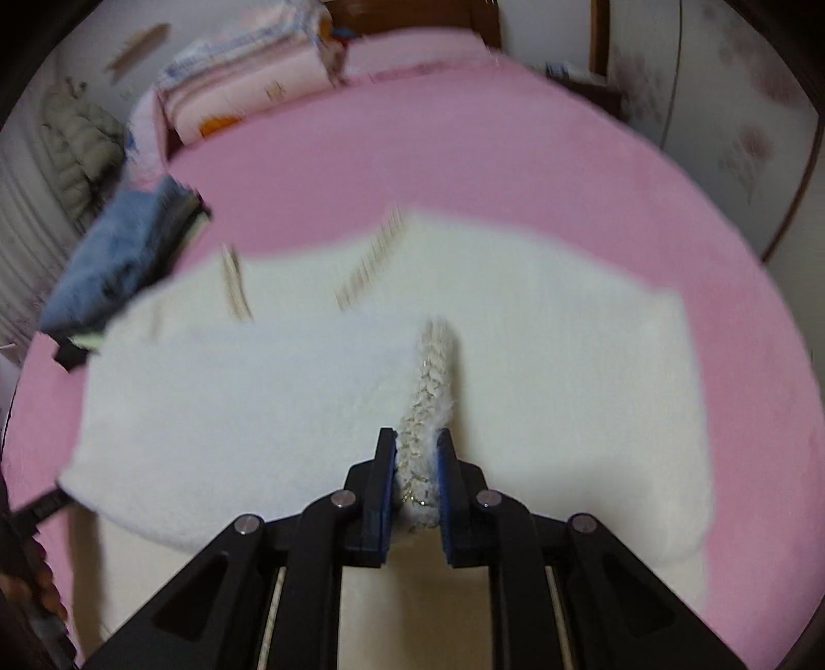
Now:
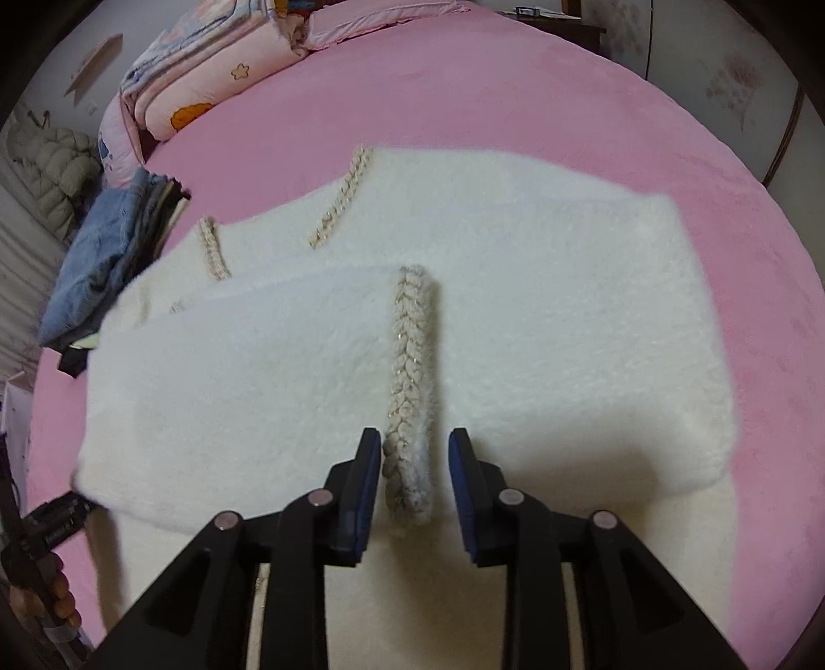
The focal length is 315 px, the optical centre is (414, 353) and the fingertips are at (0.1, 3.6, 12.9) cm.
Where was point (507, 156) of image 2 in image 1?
[531, 237]
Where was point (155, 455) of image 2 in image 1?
[154, 466]
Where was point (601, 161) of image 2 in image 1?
[617, 248]
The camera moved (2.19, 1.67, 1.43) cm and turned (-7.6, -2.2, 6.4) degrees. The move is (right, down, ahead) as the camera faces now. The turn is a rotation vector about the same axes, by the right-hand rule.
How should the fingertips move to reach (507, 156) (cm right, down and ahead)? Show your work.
Match in image 1: (531, 237)
Lens distortion: too large to triangulate
Depth ≈ 20.2 cm
Right of the camera ≈ 7.2 cm
Down from the camera ≈ -15.3 cm
From the fingertips = (right, down, depth) - fingertips = (7.2, -15.3, 20.2) - (0.1, 3.6, 12.9) = (7.1, -18.9, 7.3) cm
Would the fingertips close on that exact spot? no
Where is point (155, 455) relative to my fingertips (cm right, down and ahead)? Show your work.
Match in image 1: (154, 466)
Lens distortion: too large to triangulate
Depth ≈ 17.4 cm
Right of the camera ≈ -20.2 cm
Down from the camera ≈ 7.9 cm
From the fingertips = (right, down, depth) - fingertips = (-20.2, 7.9, 17.4) - (0.1, 3.6, 12.9) = (-20.3, 4.3, 4.5) cm
Would the fingertips close on that exact spot? no
